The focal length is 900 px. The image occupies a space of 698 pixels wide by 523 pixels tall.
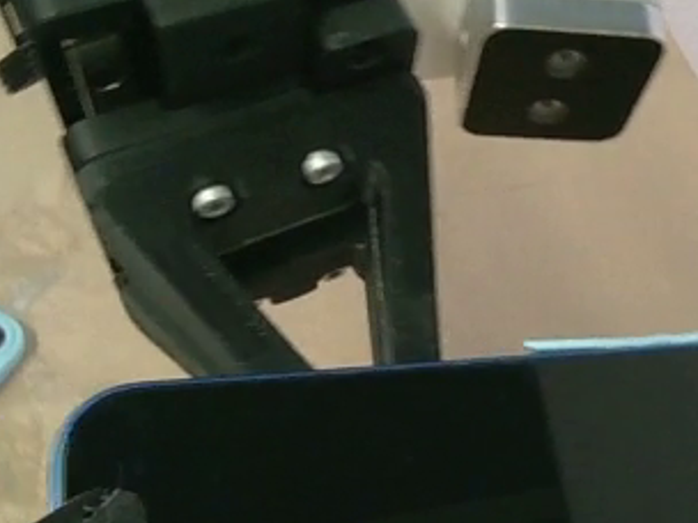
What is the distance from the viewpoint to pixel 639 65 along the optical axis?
0.190 metres

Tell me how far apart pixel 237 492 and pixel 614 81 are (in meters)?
0.121

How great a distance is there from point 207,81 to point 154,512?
76 millimetres

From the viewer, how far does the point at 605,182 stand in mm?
612

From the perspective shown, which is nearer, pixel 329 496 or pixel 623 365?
pixel 329 496

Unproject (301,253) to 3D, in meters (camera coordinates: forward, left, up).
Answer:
(0.195, 0.010, 0.002)

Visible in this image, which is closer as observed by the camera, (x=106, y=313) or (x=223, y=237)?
(x=223, y=237)

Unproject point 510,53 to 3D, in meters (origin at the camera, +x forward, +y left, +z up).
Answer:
(0.189, -0.035, 0.044)

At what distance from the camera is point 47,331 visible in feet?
1.482

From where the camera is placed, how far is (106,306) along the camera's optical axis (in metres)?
0.466

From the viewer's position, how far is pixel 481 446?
0.151m

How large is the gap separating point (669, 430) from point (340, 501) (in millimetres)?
65

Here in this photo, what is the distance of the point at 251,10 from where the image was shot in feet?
0.507

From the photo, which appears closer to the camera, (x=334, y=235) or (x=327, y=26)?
(x=327, y=26)

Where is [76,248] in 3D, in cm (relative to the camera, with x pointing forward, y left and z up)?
(48.1, 13.9, 0.7)

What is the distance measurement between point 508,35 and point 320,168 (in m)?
0.051

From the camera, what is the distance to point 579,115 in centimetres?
20.7

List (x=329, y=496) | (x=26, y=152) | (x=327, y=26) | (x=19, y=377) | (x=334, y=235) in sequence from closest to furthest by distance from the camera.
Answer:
1. (x=329, y=496)
2. (x=327, y=26)
3. (x=334, y=235)
4. (x=19, y=377)
5. (x=26, y=152)

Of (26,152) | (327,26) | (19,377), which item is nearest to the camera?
(327,26)

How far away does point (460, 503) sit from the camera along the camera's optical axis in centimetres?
14.5

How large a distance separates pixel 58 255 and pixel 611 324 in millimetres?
317

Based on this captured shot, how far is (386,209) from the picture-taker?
0.169 m

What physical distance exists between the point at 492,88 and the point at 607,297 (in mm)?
381
